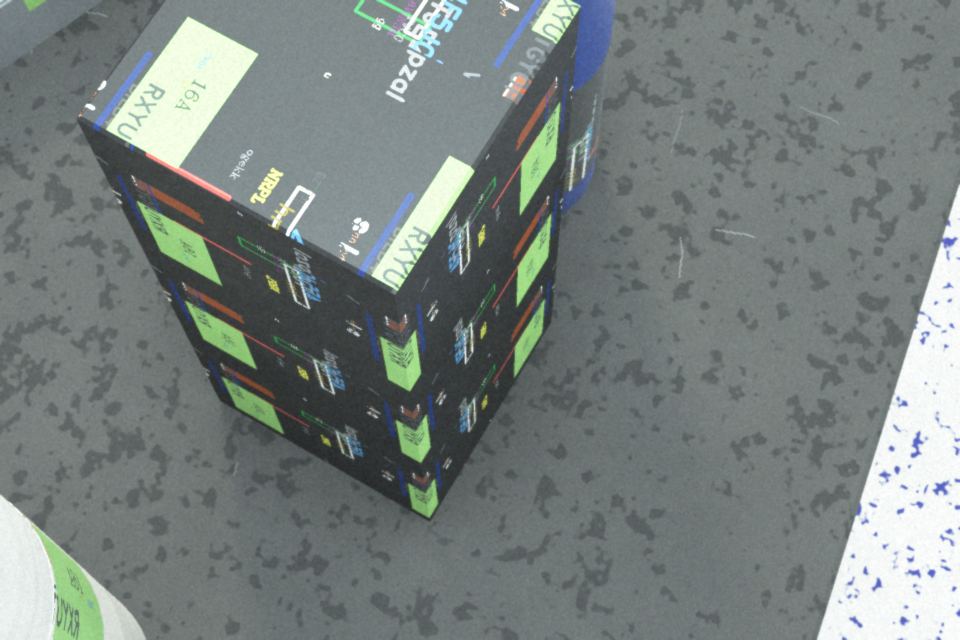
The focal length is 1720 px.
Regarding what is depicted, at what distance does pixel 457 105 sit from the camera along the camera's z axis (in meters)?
0.33

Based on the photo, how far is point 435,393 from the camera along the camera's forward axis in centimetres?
40.2

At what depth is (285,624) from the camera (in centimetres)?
48.3

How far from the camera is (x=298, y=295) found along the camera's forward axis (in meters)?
0.35

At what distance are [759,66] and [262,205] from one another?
10.21 inches

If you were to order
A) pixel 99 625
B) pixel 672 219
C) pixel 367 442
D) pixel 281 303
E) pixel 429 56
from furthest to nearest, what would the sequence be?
1. pixel 672 219
2. pixel 367 442
3. pixel 99 625
4. pixel 281 303
5. pixel 429 56

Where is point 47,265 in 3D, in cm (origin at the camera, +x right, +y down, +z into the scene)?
(-13.1, -1.6, 52.0)

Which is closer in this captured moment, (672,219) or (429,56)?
(429,56)

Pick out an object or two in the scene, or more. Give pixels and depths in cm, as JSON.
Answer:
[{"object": "box", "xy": [351, 211], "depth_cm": 32.3}]

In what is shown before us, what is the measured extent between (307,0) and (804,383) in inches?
8.91

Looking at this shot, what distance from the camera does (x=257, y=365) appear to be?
0.43m

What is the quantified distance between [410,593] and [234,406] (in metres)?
0.07

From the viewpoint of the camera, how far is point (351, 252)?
0.32 meters

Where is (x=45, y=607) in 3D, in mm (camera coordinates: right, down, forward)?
(-92, 61, 363)

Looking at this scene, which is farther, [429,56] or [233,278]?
[233,278]

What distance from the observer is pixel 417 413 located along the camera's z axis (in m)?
0.40

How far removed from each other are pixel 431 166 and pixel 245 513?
19.6 cm

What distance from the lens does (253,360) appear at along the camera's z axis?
1.417 ft
